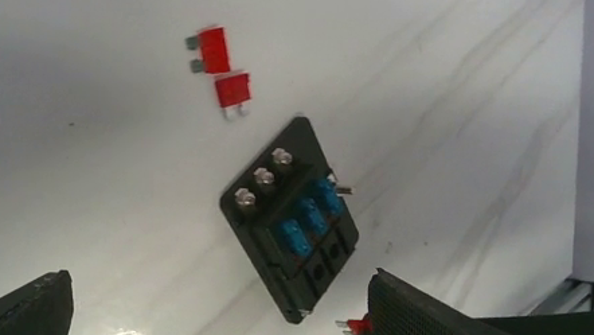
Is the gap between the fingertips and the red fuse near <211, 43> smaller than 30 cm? Yep
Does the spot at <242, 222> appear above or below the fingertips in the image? Above
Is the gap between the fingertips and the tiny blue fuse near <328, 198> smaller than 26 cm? Yep
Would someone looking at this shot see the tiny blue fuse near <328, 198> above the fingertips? Yep
